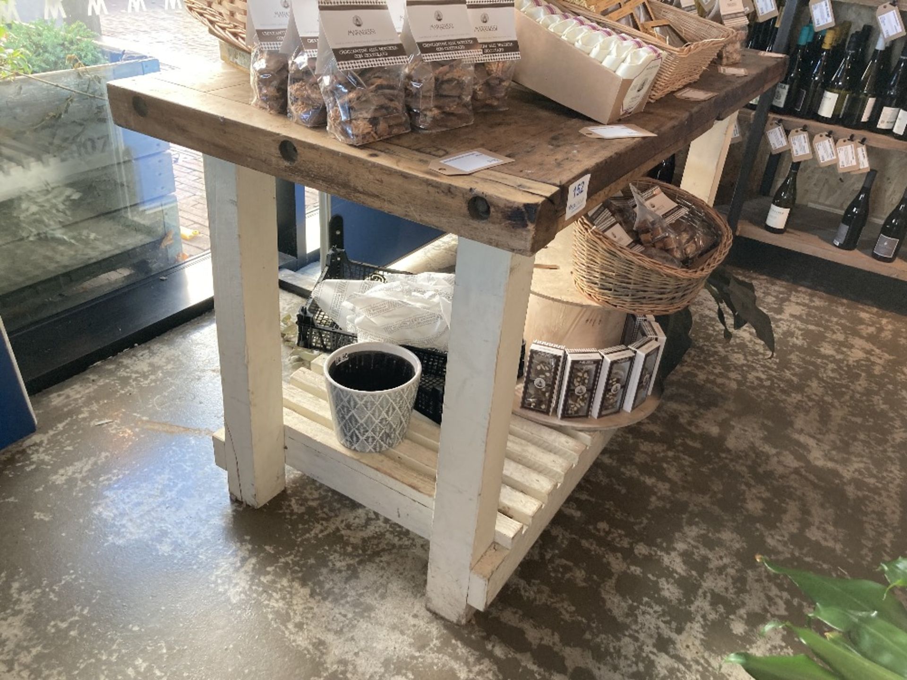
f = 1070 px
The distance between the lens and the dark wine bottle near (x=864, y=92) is 3240 mm.
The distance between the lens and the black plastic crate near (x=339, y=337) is 2373 mm.
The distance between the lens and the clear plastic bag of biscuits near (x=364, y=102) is 1598 mm.
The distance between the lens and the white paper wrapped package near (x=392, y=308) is 2308 mm.
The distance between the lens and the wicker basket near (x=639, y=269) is 1972 mm.
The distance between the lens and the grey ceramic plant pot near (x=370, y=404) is 2026 mm.
